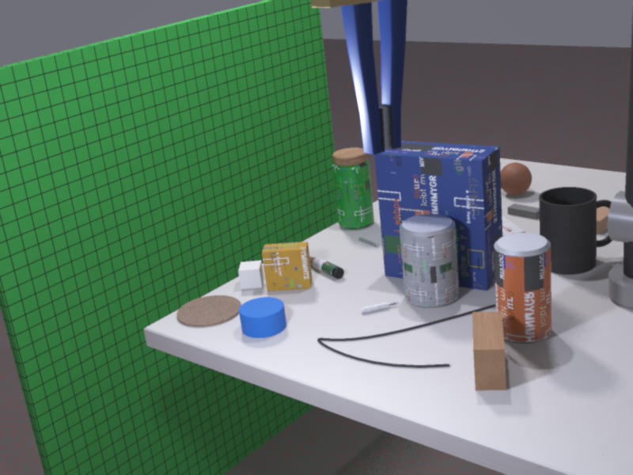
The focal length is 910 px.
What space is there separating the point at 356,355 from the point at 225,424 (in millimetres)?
892

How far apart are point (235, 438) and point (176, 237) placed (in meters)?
0.50

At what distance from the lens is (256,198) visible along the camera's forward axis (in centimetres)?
189.8

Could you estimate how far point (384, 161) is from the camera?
49.36 inches

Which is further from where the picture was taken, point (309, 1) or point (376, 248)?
point (309, 1)

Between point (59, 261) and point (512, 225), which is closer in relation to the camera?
point (512, 225)

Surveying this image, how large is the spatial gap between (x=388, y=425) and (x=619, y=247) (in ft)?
1.73

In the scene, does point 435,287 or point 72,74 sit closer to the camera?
point 435,287

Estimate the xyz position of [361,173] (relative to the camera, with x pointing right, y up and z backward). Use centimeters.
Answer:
(7.3, 10.4, -147.4)

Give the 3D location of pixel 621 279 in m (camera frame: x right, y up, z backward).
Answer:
(0.389, -0.054, -1.154)

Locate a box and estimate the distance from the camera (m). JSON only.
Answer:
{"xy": [287, 266], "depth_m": 1.303}

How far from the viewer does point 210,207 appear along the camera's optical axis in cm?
180.0

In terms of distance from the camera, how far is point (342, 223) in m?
1.51

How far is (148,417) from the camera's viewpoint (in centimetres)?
176.0

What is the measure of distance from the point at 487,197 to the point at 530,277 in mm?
176

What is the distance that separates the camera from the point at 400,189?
4.123ft

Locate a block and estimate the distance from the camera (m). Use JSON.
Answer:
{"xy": [489, 351], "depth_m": 0.994}

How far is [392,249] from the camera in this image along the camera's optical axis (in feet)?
4.27

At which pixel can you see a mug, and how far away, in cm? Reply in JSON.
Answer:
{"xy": [571, 228], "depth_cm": 123.8}

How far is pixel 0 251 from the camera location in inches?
57.24
